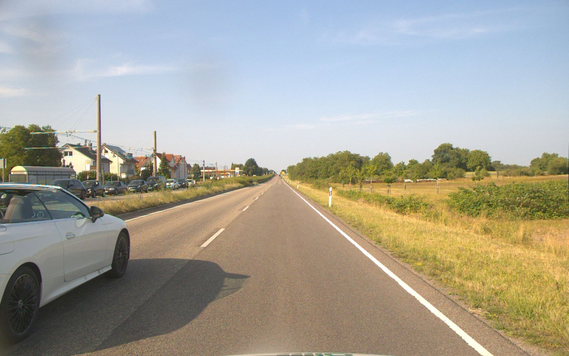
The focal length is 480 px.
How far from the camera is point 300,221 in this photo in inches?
734

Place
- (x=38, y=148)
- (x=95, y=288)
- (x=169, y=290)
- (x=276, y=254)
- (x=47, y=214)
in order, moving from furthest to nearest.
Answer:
1. (x=38, y=148)
2. (x=276, y=254)
3. (x=169, y=290)
4. (x=95, y=288)
5. (x=47, y=214)

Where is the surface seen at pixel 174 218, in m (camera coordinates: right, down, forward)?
(-4.54, 1.65, 19.04)

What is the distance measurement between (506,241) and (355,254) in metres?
6.20

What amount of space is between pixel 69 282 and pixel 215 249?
5466mm

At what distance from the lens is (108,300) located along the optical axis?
6.25m

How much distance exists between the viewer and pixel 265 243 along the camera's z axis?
12.2 meters

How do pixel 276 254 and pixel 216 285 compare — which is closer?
pixel 216 285

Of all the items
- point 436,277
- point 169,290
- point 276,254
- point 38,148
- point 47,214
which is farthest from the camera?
point 38,148

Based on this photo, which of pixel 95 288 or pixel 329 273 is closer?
pixel 95 288

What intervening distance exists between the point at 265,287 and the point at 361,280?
63.7 inches

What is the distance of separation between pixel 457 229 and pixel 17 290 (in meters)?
16.5

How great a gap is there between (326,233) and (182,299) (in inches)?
337

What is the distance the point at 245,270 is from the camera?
8.35 metres

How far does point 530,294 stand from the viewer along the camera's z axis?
6.74m

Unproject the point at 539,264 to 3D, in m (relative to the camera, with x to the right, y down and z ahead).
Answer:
(5.01, 1.70, 9.59)

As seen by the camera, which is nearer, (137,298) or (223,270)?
(137,298)

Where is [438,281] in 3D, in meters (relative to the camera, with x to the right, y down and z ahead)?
(2.42, 1.65, 7.78)

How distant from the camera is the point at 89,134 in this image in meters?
57.5

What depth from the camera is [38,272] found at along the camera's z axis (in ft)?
15.3

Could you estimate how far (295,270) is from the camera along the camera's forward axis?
8509 mm

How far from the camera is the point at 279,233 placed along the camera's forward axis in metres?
14.3

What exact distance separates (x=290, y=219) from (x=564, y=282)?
507 inches
